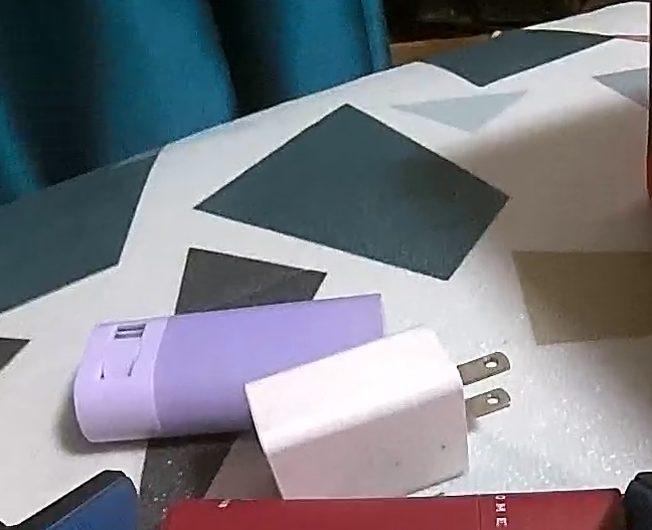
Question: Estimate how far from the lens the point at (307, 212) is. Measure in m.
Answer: 0.302 m

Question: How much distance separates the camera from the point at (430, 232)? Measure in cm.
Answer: 27.3 cm

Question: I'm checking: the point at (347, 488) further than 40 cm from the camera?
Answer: No

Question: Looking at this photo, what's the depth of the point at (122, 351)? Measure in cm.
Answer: 20.8 cm

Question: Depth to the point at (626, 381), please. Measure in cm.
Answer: 19.6 cm

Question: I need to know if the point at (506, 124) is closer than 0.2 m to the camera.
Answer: No

